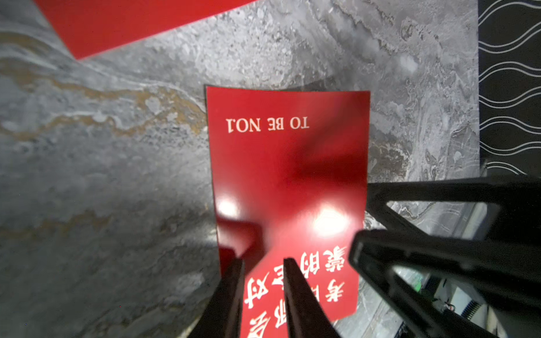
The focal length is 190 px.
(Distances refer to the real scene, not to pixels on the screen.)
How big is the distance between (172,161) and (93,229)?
0.033 m

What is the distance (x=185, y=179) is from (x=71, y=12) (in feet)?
0.199

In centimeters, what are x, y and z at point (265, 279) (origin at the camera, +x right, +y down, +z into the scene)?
(-0.3, 5.7, 10.9)

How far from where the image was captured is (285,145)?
0.330 feet

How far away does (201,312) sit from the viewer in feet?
0.305

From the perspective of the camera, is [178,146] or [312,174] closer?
[178,146]

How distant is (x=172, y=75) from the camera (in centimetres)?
7.3

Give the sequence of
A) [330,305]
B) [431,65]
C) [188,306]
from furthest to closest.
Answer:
[431,65] > [330,305] > [188,306]

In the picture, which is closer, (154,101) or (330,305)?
(154,101)

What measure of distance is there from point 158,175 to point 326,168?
8.4 cm

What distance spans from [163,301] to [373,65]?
18.5 centimetres

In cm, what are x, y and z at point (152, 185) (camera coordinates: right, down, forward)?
(-4.6, 0.6, 7.4)

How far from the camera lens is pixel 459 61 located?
0.801 feet

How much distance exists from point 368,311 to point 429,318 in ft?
0.454

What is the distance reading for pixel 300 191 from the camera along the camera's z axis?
0.355 ft

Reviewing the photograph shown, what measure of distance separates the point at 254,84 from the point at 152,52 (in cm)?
4.3

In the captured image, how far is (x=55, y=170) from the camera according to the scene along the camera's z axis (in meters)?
0.059

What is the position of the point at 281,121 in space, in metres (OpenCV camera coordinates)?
(0.005, -0.023, 0.098)

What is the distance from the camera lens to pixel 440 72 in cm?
21.5

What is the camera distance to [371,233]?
7.8 centimetres

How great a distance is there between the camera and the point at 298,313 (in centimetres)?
6.4

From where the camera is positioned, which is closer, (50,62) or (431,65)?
(50,62)

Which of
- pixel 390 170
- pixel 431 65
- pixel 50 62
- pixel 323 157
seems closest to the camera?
pixel 50 62
